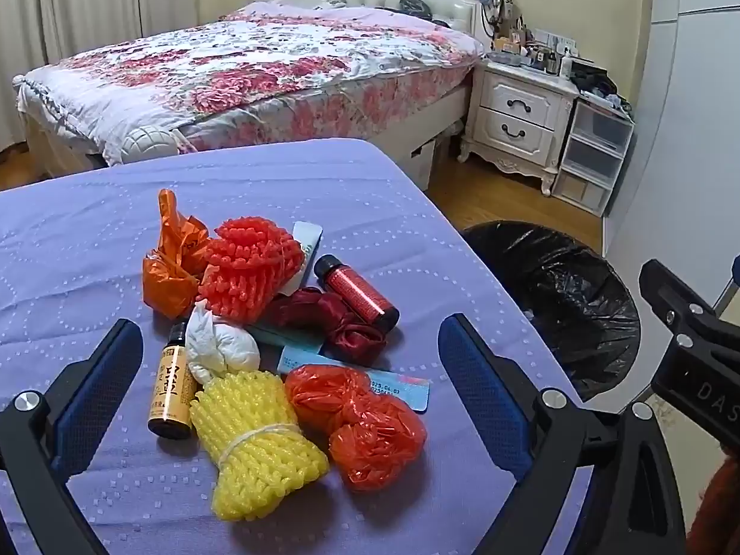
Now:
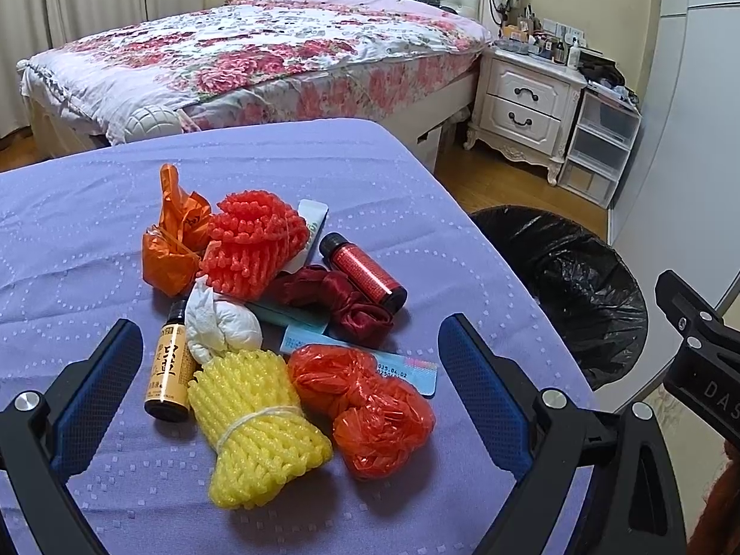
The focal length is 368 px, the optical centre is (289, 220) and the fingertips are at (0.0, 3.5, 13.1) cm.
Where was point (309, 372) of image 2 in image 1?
[305, 391]
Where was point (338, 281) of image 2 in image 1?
[332, 303]
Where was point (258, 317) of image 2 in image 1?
[256, 338]
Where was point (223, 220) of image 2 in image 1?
[221, 246]
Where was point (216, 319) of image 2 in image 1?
[215, 342]
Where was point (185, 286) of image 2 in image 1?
[184, 309]
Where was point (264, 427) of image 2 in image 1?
[263, 443]
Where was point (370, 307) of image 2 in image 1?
[363, 327]
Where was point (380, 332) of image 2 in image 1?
[373, 351]
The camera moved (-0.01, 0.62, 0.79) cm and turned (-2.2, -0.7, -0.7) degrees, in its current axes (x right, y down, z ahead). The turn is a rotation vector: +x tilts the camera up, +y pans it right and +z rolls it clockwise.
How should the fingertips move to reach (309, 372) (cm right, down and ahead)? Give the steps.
In image 1: (305, 391)
Lens distortion: small
Without the rotation = (305, 391) rotated by (2.2, 0.7, 0.7) degrees = (307, 374)
Shift in x = 307 − 309 = -2 px, too small to triangulate
Depth ≈ 15.1 cm
Right of the camera ≈ 0.9 cm
Down from the camera ≈ 6.6 cm
Offset = (right, down, depth) − fingertips = (0.9, 6.6, 15.1) − (0.0, 3.5, 13.1) = (0.9, 3.1, 2.0) cm
Between the fingers? no
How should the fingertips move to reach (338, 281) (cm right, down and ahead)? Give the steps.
In image 1: (332, 303)
Lens distortion: small
Without the rotation = (332, 303) rotated by (2.2, 0.7, 0.7) degrees = (335, 289)
Shift in y = 289 − 281 = 8 px, too small to triangulate
Depth ≈ 20.8 cm
Right of the camera = (x − centre x) × depth ÷ focal length = (338 − 289) × 20.8 ÷ 368 = 2.8 cm
Down from the camera = (y − centre y) × depth ÷ focal length = (281 − 220) × 20.8 ÷ 368 = 3.4 cm
Offset = (right, down, depth) − fingertips = (2.8, 3.4, 20.8) − (0.0, 3.5, 13.1) = (2.8, -0.1, 7.7) cm
Between the fingers? no
